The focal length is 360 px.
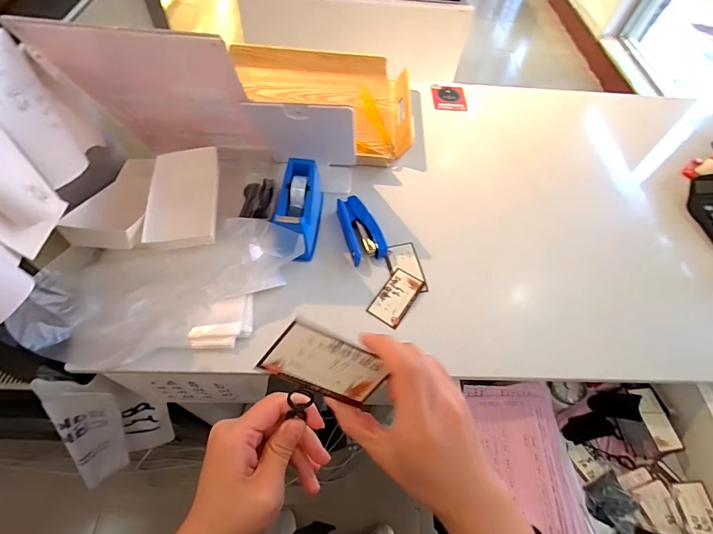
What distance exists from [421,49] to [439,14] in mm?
184

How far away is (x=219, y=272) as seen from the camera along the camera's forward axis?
0.458 metres

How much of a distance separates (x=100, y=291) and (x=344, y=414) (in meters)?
0.397

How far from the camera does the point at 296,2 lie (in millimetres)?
1869

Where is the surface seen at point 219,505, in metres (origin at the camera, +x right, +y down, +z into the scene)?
(-0.092, 0.159, 0.240)

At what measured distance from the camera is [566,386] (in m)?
0.560

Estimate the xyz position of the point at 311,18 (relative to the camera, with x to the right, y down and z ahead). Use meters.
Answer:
(-0.240, -1.329, 1.930)

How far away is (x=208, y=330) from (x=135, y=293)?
0.377 ft

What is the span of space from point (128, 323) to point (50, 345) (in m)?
0.078

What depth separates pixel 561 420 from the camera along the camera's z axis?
0.562 metres

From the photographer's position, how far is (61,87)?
0.429m

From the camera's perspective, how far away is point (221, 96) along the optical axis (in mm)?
469

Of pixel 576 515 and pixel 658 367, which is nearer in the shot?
pixel 576 515

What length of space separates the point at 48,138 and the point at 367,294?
0.407 m

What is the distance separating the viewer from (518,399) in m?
0.519

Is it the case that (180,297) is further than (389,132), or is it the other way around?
(389,132)

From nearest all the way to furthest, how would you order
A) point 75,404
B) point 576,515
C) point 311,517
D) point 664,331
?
point 576,515 < point 75,404 < point 664,331 < point 311,517

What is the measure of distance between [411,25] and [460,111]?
1471mm

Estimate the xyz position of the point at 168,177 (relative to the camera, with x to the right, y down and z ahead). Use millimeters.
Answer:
(-264, -126, 507)

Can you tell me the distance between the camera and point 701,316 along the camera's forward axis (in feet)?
2.133

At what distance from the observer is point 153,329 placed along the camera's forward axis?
0.457m

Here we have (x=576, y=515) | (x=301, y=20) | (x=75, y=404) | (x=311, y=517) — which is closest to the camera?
(x=576, y=515)

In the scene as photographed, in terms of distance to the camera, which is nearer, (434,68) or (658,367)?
(658,367)
